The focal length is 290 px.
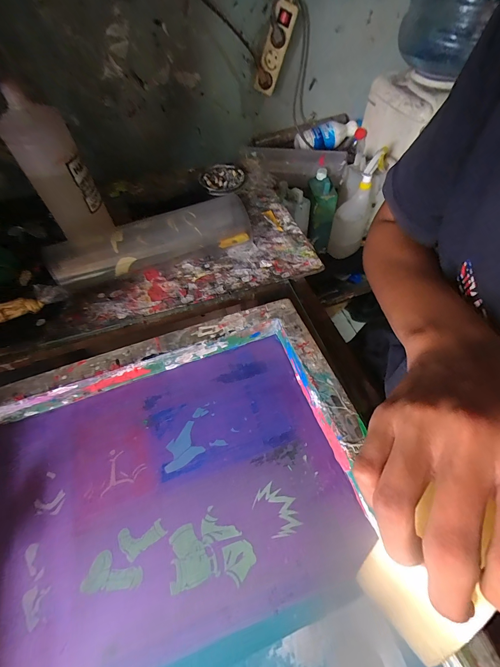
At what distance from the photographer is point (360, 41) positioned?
0.904 m

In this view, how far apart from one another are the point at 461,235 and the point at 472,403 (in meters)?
0.156

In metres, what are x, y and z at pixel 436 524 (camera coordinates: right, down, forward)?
(0.076, 0.077, 0.119)

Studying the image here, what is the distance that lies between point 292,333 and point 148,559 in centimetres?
28.5

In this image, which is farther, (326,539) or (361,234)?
(361,234)

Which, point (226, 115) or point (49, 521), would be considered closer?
point (49, 521)

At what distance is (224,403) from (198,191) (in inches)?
19.66

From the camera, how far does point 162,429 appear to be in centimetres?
35.5

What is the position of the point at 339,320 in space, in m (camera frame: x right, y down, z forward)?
(0.371, -0.053, 1.221)

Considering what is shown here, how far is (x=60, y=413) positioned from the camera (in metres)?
0.367

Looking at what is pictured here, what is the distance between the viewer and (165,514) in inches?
12.11

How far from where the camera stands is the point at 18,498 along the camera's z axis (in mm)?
320

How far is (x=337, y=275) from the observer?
3.597 feet

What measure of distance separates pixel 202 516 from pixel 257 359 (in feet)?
0.631

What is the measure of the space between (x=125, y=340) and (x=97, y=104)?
2.210ft

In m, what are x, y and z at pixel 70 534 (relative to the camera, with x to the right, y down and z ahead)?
(-0.183, 0.205, 0.300)

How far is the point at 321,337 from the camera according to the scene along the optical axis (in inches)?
17.85

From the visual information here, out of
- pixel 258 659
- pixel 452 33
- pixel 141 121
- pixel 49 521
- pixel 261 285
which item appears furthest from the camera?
pixel 141 121

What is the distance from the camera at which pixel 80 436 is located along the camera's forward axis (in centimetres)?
34.8

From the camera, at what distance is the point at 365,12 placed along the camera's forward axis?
2.621 feet

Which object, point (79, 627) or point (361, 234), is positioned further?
point (361, 234)

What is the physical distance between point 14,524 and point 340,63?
130.8 centimetres

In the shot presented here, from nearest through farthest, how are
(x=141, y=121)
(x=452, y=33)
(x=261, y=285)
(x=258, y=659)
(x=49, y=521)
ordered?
1. (x=258, y=659)
2. (x=49, y=521)
3. (x=261, y=285)
4. (x=452, y=33)
5. (x=141, y=121)
